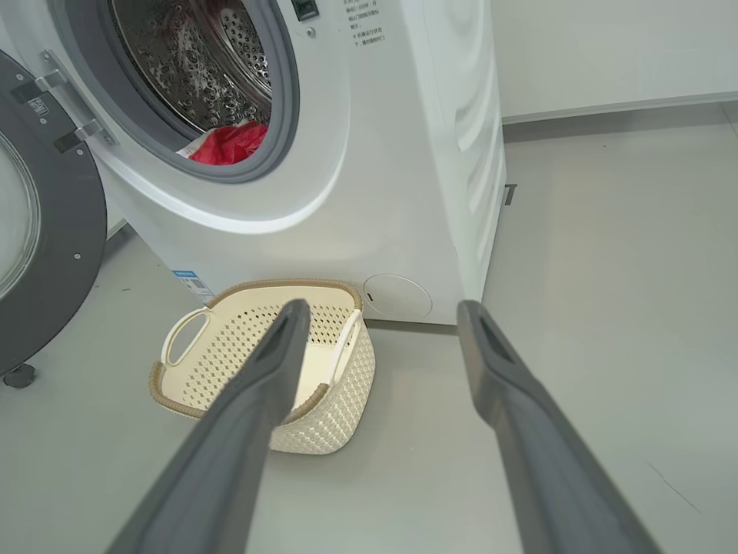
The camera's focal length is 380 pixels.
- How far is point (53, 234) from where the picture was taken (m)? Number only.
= 0.516
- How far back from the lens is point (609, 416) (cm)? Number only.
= 46.4
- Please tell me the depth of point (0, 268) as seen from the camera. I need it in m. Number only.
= 0.475
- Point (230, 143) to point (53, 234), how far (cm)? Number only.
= 27.4
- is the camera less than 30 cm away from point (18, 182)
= No
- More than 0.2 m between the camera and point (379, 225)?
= Yes
